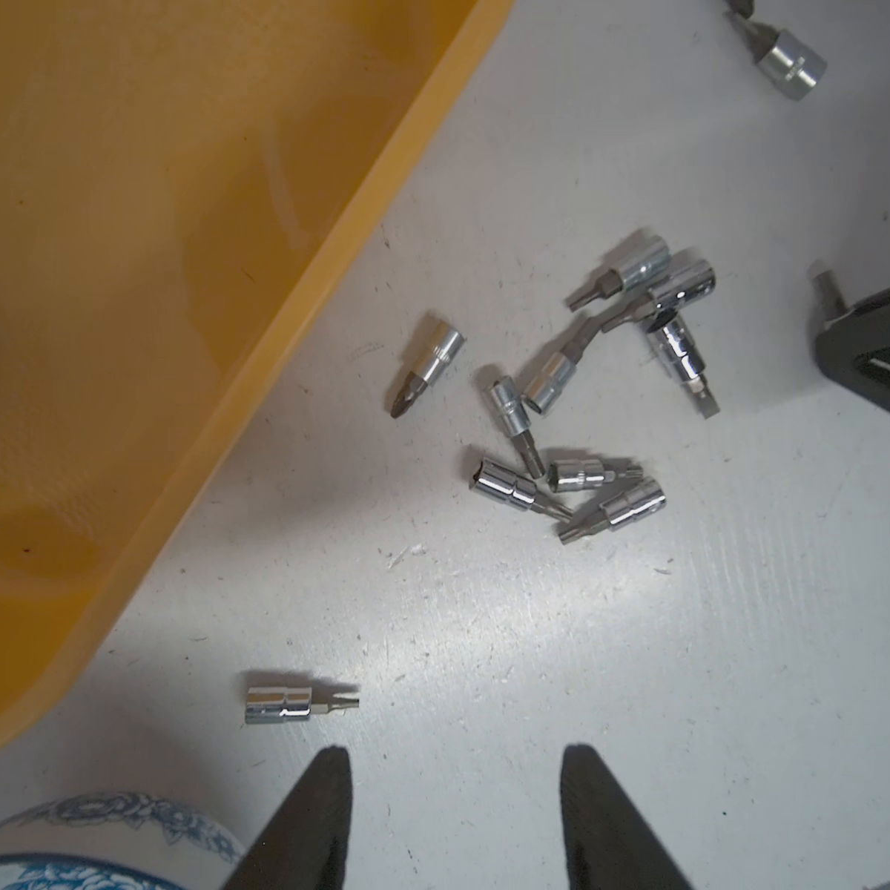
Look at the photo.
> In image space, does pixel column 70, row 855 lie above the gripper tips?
no
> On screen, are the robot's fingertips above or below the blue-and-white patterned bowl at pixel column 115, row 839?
above
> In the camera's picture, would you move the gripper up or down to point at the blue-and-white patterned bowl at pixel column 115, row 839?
down
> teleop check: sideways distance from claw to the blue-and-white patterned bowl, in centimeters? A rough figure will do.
8 to the left
